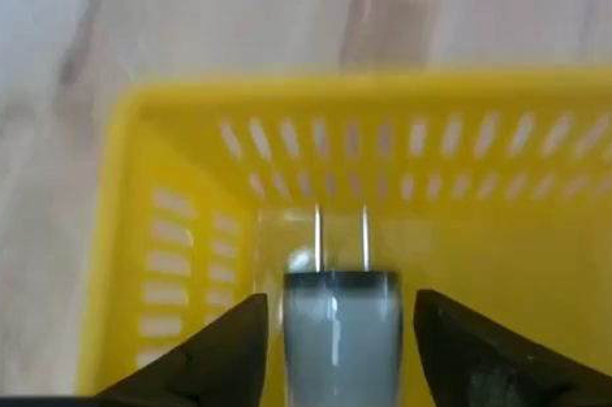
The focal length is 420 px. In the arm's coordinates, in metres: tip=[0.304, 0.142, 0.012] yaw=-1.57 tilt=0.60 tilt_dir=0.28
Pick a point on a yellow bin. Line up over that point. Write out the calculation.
Yellow bin: at (513, 195)
Spot straight below the gripper: (346, 311)
Gap right in the picture ≈ 0.046 m
Gap up in the picture ≈ 0.031 m
Picture right, in the arm's axes = (cos(yaw), sin(yaw)) = (cos(-1.57), sin(-1.57)) = (0.001, -1.000)
Picture up, in the arm's axes = (-sin(yaw), cos(yaw)) = (1.000, 0.001)
Move = gap right × picture right + gap up × picture up = 0.046 × (0.001, -1.000) + 0.031 × (1.000, 0.001) = (0.031, -0.046) m
Target = tip + move = (0.304, 0.142) + (0.031, -0.046) = (0.335, 0.096) m
Distance to move = √(0.031² + (-0.046)²) = 0.055 m
Lined up before the move (within 0.02 m)? 0.055 ≥ 0.02, so no
